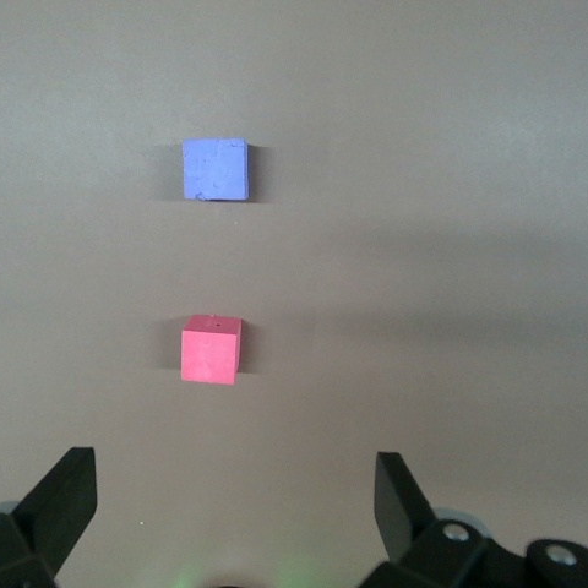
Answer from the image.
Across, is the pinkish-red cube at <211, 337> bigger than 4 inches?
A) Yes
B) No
B) No
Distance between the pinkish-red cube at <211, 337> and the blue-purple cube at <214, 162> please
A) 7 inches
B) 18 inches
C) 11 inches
A) 7 inches
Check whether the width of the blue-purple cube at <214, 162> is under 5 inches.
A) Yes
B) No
A) Yes
